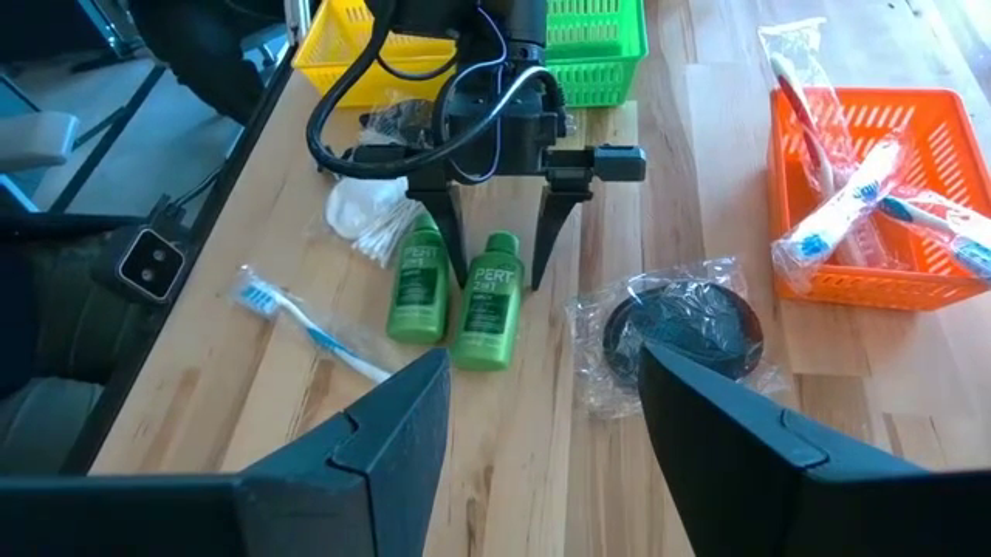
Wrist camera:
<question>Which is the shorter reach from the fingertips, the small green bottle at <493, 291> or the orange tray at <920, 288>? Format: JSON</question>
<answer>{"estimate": "small green bottle"}</answer>
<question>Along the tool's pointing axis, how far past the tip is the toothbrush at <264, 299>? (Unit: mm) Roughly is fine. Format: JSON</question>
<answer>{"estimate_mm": 239}</answer>
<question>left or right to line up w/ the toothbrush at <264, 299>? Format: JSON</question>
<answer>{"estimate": "left"}</answer>
